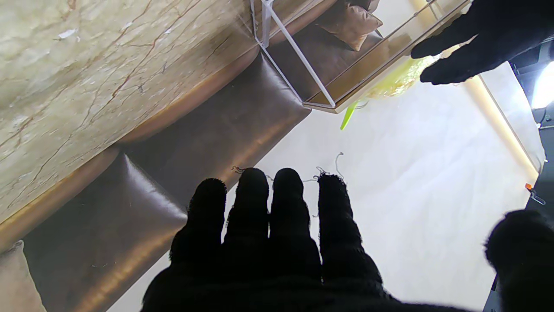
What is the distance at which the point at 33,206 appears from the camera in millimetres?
396

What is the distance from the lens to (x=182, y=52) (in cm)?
31.7

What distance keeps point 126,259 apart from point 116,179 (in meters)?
0.146

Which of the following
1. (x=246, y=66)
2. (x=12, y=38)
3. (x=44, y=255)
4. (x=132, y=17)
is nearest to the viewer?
(x=12, y=38)

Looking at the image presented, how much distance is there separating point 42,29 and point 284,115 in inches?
19.61

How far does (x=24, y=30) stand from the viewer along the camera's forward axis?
130 mm

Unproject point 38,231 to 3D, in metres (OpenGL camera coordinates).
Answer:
(-0.403, -0.128, -0.393)

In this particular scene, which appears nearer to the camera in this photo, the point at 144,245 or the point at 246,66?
the point at 144,245

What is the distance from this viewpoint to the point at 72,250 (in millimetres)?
398

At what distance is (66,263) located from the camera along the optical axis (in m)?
0.391

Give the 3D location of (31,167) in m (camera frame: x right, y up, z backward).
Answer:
(-0.304, -0.015, -0.288)

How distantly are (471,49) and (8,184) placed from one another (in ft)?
1.755

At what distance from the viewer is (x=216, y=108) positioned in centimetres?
53.9

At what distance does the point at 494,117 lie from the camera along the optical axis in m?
1.044

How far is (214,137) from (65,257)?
33.0cm

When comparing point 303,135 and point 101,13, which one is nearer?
point 101,13

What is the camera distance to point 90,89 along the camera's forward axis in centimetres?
23.6

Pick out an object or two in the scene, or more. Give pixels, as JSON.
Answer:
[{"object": "bag", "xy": [401, 80]}]
